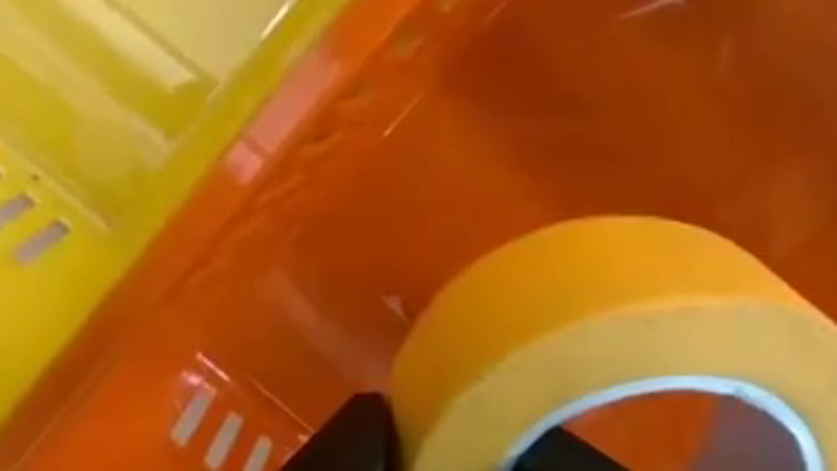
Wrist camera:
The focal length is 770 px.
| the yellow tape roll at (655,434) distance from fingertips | 5.3 centimeters. |
